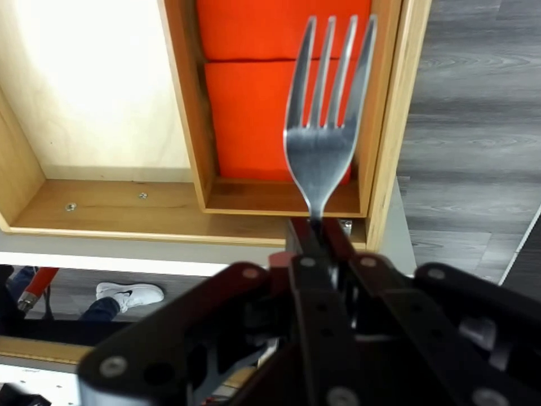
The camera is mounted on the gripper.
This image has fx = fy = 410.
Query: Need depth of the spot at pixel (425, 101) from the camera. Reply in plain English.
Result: 1201 mm from the camera.
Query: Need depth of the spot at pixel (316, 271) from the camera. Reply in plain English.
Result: 123 mm from the camera.
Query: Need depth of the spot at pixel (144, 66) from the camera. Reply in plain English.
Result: 371 mm from the camera.
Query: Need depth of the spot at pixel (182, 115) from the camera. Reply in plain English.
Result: 324 mm from the camera.
